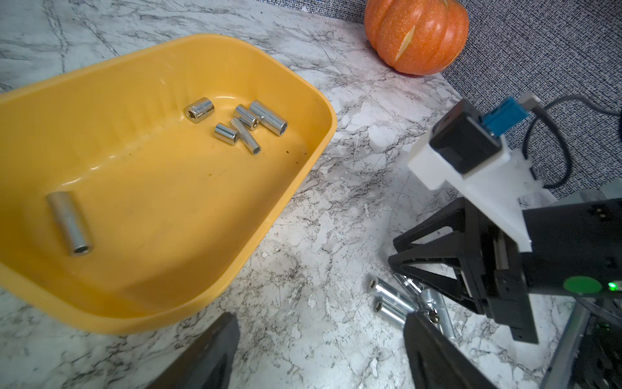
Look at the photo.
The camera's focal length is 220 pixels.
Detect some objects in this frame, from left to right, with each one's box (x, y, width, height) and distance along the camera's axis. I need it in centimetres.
- yellow plastic bin: [0, 34, 337, 300]; 17.5 cm
- silver metal socket: [46, 192, 47, 64]; 14.2 cm
- silver metal socket: [184, 98, 31, 26]; 21.8 cm
- silver metal socket: [214, 123, 25, 22]; 21.8 cm
- silver metal socket: [231, 118, 30, 37]; 22.7 cm
- silver metal socket: [234, 104, 26, 27]; 23.8 cm
- silver metal socket: [249, 100, 39, 36]; 24.5 cm
- orange pumpkin: [364, 0, 105, 75]; 39.7 cm
- silver metal socket: [368, 277, 52, 36]; 19.7 cm
- silver metal socket: [374, 300, 33, 29]; 19.6 cm
- silver metal socket: [393, 273, 30, 27]; 22.2 cm
- silver metal socket: [420, 288, 35, 51]; 21.8 cm
- silver metal socket: [423, 309, 17, 15]; 21.0 cm

